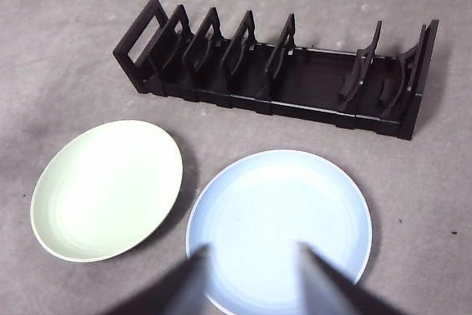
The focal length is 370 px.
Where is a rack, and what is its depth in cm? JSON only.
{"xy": [205, 58], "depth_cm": 53.8}
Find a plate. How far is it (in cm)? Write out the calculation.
Position in the image: (275, 199)
Opposite edges: (210, 286), (351, 179)
Apparent size = sqrt((351 - 210)**2 + (286 - 179)**2) = 177 px
Actual size ~ 19.6 cm
Distance from the camera = focal length * actual size / apparent size = 370 * 19.6 / 177 = 41.0 cm
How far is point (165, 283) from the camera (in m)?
0.10
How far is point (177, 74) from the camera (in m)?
0.55
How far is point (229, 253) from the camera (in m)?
0.42
